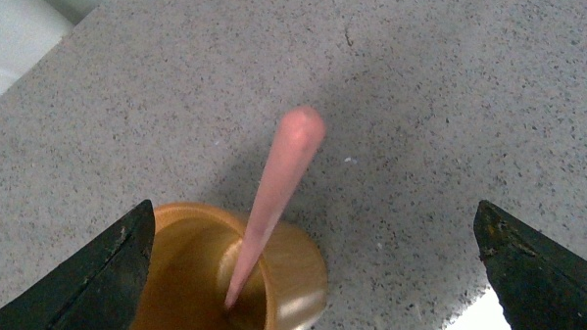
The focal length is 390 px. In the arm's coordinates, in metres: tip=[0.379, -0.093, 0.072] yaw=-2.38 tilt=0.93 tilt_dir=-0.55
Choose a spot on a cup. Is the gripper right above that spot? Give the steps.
Cup: at (189, 248)
Going straight down, the gripper lands at: (304, 210)
Error right in the picture ≈ -0.088 m
Error up in the picture ≈ -0.005 m
Picture right, in the arm's axes = (cos(yaw), sin(yaw)) = (cos(-2.38), sin(-2.38)) = (-0.724, -0.690)
Picture up, in the arm's axes = (-sin(yaw), cos(yaw)) = (0.690, -0.724)
Move = error right × picture right + error up × picture up = -0.088 × (-0.724, -0.690) + (-0.005) × (0.690, -0.724) = (0.060, 0.064) m
New position = tip + move = (0.379, -0.093) + (0.060, 0.064) = (0.439, -0.029) m
Distance to move = √(0.060² + 0.064²) = 0.088 m
Lined up (within 0.02 m)? 0.088 ≥ 0.02, so no
